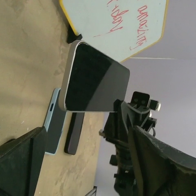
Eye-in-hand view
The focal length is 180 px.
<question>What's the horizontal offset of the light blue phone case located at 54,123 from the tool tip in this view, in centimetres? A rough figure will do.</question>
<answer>left 9 cm</answer>
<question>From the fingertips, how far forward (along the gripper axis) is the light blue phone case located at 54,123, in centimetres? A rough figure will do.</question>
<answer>15 cm</answer>
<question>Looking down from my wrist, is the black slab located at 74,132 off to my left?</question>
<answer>yep</answer>
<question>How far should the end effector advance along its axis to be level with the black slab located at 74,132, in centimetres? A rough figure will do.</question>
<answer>20 cm</answer>
